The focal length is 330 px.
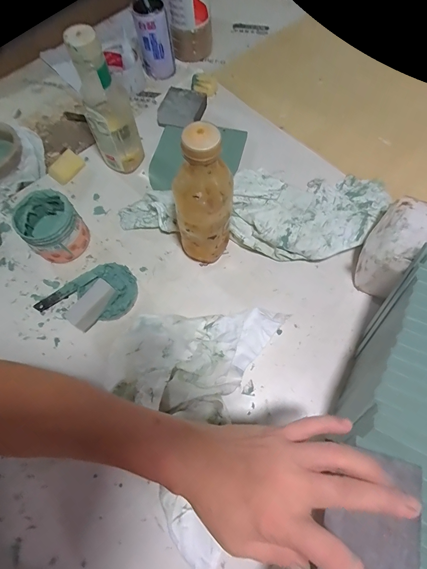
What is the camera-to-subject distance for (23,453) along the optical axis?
28.2 centimetres

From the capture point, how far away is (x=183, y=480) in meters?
0.26

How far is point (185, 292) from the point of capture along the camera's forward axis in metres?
0.47

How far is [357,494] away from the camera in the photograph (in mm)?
227

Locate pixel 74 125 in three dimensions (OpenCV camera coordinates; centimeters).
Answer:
(-26.4, -30.1, 61.7)

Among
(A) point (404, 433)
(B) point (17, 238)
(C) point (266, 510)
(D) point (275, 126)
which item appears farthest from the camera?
(D) point (275, 126)

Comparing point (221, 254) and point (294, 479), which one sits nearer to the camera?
point (294, 479)

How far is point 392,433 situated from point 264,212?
0.32 m

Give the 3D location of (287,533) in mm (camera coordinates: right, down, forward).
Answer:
(50, 168, 220)

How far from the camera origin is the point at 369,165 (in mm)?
558

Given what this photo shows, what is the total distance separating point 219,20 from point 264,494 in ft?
3.04

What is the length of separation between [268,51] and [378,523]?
812mm

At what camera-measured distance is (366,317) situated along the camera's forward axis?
448 millimetres

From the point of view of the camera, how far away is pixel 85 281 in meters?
0.47

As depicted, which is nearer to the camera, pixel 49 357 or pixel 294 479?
pixel 294 479

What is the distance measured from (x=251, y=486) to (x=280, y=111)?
0.61 m

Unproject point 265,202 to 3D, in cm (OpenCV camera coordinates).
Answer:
(7.7, -12.0, 47.9)

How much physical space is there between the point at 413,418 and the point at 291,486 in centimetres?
13.2

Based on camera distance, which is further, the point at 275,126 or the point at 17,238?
the point at 275,126

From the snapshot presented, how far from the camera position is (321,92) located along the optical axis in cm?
62.6

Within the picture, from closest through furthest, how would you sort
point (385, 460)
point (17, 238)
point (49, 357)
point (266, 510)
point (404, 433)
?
point (266, 510), point (385, 460), point (404, 433), point (49, 357), point (17, 238)

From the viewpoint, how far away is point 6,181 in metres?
0.55

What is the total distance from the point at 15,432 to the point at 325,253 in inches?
16.14
